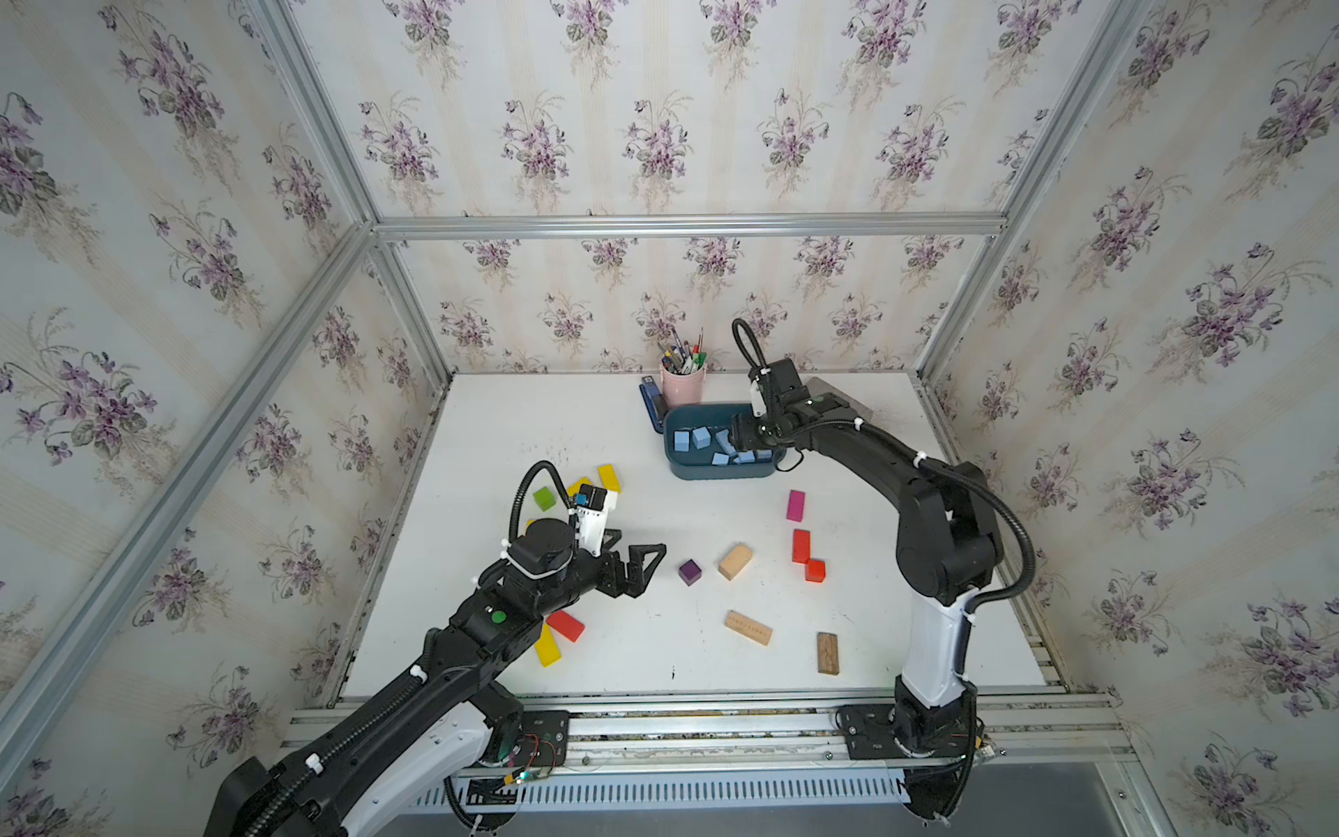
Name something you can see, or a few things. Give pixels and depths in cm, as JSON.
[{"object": "dark brown wood block", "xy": [827, 643], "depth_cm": 82.6}, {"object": "purple cube block", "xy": [689, 571], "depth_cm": 89.0}, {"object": "red long block", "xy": [800, 537], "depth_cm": 95.9}, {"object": "tan wood block", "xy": [741, 553], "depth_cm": 91.9}, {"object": "pink pen cup", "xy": [677, 390], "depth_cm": 113.2}, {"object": "stamped wood long block", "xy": [737, 622], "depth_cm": 84.4}]
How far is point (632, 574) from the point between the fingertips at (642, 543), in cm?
10.1
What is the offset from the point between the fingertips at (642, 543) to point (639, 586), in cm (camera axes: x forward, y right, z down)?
-9.7, 0.1, 3.5
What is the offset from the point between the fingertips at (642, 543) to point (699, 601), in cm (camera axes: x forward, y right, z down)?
11.1, 9.2, 12.8
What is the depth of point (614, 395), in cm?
119.9
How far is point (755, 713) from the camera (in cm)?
77.9
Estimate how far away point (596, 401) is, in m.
1.17
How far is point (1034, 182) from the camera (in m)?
0.90
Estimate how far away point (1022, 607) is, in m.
0.90
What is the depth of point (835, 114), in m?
0.85
